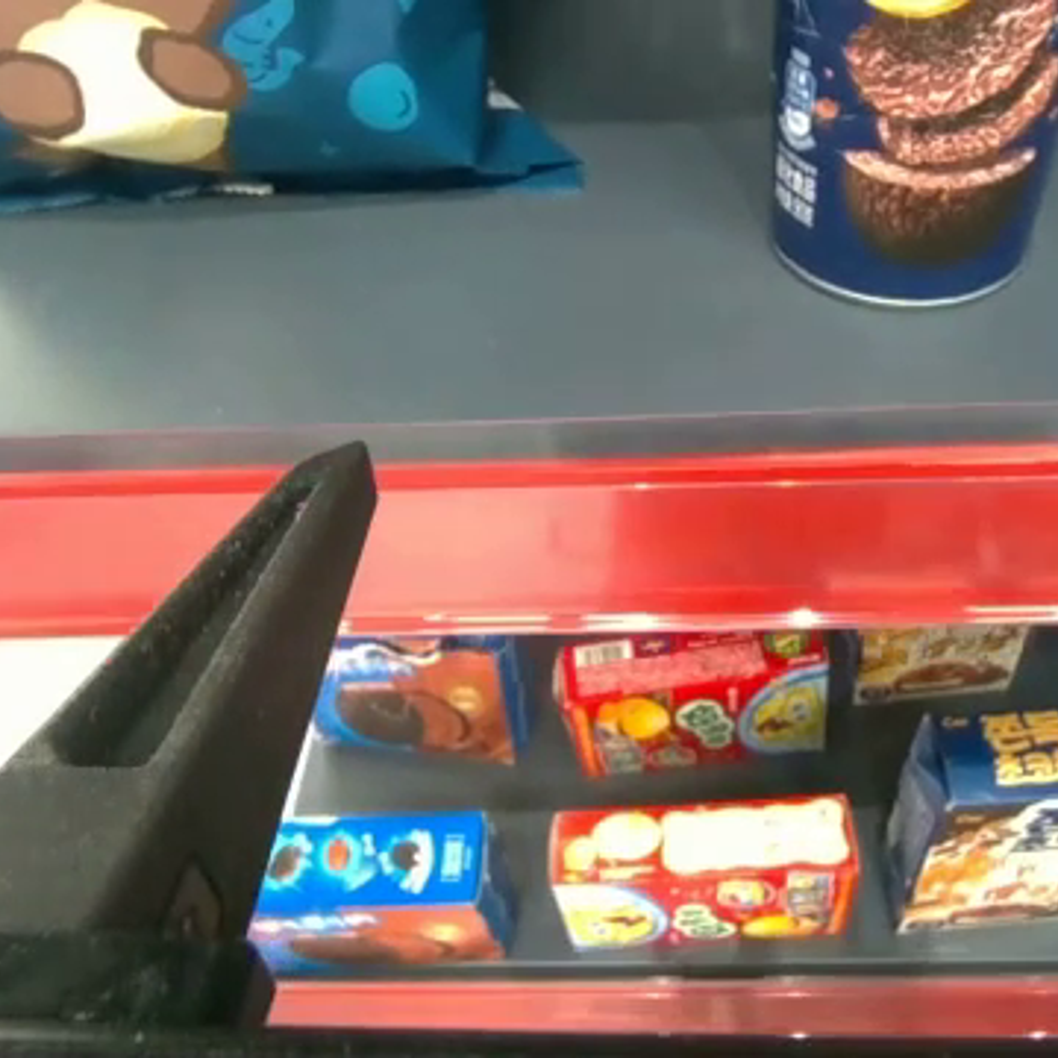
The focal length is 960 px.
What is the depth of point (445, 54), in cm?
25.1
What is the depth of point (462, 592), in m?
0.218
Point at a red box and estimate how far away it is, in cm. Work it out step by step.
Position in the image: (733, 868)
Opposite edges: (554, 882), (856, 864)
Span in pixels = sqrt((856 - 554)**2 + (882 - 864)**2) = 303 px
Physical span ~ 14.7 cm
Depth = focal length * physical span / span in pixels = 960 * 14.7 / 303 = 46.6 cm
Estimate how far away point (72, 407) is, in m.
0.220
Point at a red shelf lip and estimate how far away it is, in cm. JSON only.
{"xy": [877, 533], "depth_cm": 21.0}
